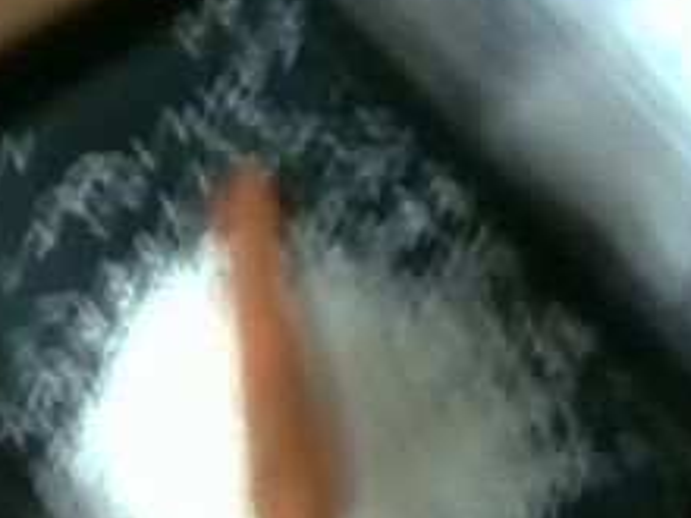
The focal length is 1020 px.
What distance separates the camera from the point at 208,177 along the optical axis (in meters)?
0.351

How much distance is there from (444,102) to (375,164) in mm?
34

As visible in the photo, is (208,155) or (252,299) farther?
(208,155)

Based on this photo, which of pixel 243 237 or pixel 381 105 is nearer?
pixel 243 237

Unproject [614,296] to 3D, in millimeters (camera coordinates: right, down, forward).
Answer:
(95, 13, 354)

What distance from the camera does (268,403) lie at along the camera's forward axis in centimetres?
31.0

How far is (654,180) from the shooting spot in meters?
0.334

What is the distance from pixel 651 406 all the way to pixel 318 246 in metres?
0.130

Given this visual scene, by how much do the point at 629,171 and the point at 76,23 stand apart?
0.640ft

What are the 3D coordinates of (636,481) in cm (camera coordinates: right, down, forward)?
(10.0, 7.7, 34.9)

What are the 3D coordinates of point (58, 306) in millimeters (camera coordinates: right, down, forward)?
(-87, 14, 331)

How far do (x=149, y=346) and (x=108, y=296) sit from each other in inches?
0.80

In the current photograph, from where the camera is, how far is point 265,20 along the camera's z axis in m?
0.371

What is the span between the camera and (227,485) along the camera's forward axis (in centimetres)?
32.5

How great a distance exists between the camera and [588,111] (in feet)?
1.105

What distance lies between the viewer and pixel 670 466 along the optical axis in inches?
13.88

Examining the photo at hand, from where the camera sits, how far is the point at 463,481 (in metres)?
0.338

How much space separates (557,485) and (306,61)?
0.172 meters

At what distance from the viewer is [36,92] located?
343 mm

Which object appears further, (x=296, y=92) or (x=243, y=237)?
(x=296, y=92)

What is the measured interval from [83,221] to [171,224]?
0.088ft
